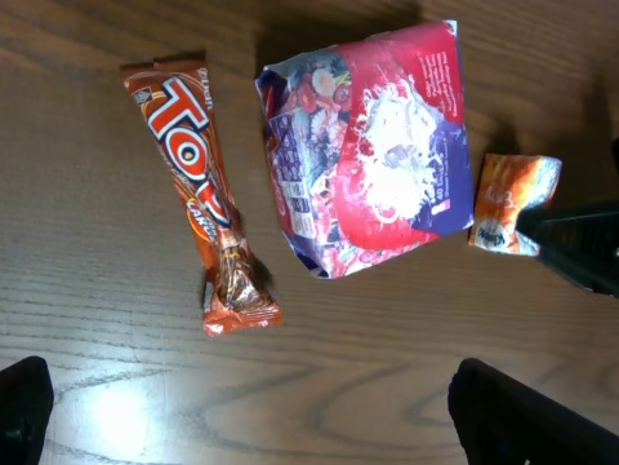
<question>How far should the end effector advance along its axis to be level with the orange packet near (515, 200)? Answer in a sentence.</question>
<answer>Along where the gripper points, the separation between its tips and the orange packet near (515, 200) is 22.0 centimeters.</answer>
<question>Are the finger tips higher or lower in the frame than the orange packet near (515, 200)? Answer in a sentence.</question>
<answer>In the frame, the finger tips appear lower than the orange packet near (515, 200).</answer>
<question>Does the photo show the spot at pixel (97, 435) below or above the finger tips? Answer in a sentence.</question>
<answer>The spot at pixel (97, 435) appears below the finger tips in the photo.</answer>
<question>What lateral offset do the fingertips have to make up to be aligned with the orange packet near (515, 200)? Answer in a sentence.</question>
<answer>The lateral move that lines the hand up with the orange packet near (515, 200) is 19.9 centimeters to the right.</answer>
